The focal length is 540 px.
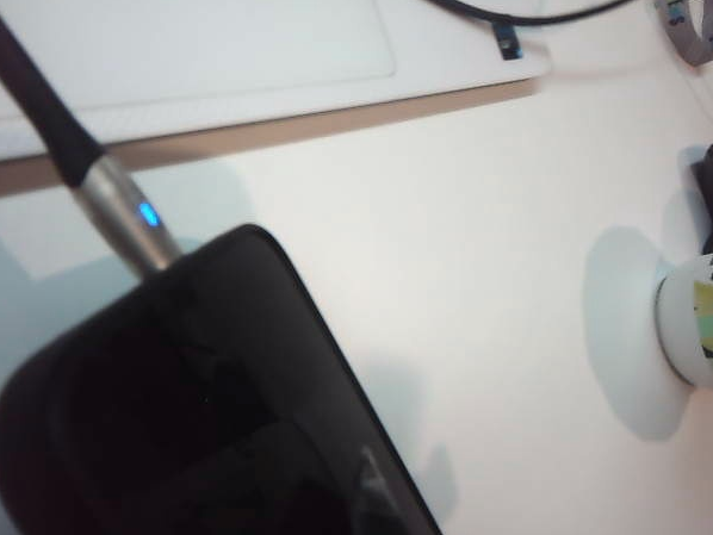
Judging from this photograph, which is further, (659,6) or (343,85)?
(659,6)

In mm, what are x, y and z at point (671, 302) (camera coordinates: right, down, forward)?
(142, 16, 243)

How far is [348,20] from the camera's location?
15.8 centimetres

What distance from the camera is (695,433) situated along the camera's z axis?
0.26 meters

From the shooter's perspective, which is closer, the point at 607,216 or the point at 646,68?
the point at 607,216

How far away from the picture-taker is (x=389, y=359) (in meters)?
0.15

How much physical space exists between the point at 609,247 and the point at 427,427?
0.443 feet

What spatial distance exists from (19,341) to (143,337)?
29 mm

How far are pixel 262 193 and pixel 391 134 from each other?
53 mm

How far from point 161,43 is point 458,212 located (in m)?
0.10

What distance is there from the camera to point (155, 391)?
8.9cm

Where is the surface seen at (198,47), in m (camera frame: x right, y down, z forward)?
(-0.037, -0.052, 0.127)

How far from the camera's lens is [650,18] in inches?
12.37

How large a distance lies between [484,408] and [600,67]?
187mm

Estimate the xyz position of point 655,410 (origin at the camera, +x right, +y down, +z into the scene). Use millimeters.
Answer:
(132, 63, 239)

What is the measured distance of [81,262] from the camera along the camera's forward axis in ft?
0.36

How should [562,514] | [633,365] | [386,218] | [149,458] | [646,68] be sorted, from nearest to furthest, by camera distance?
1. [149,458]
2. [386,218]
3. [562,514]
4. [633,365]
5. [646,68]

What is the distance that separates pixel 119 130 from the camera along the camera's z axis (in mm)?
113

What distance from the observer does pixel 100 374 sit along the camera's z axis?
0.276 ft

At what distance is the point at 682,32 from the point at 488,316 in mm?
258

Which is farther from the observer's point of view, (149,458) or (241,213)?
(241,213)

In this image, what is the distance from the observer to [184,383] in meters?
0.09

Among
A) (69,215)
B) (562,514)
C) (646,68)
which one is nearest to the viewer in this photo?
(69,215)
